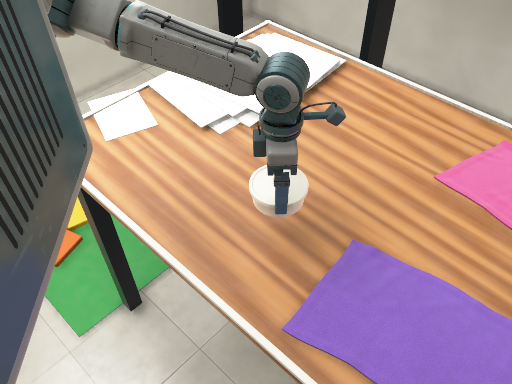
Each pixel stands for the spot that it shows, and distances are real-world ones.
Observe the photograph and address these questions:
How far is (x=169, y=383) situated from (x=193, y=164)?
2.554ft

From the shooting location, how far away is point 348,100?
1.202 meters

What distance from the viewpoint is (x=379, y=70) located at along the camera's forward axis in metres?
1.284

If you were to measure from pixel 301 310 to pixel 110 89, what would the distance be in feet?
6.942

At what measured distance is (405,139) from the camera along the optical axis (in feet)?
3.582

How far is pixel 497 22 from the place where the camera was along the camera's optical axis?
82.90 inches

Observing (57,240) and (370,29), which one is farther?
(370,29)

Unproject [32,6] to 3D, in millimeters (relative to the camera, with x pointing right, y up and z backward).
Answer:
(-115, 95, -239)

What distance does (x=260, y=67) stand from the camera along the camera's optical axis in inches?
25.70

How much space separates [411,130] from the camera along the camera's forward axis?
1115 mm

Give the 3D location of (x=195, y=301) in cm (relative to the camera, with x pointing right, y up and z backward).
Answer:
(-21.3, -38.6, -163.8)

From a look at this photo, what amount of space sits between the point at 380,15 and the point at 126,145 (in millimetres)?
1272

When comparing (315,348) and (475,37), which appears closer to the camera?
(315,348)

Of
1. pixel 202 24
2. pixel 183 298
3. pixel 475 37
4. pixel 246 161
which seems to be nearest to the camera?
pixel 246 161

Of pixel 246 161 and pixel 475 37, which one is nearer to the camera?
pixel 246 161

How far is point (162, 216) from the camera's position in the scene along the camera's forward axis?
3.072ft

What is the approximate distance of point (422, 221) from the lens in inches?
36.19

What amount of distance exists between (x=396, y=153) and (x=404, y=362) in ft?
1.629

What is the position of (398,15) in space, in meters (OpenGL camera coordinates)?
(0.745, 0.923, -2.429)

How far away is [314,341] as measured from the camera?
0.744 meters

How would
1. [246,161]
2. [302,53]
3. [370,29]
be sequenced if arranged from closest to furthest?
[246,161], [302,53], [370,29]

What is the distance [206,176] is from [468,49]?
182.0 centimetres

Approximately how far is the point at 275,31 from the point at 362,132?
0.538 m
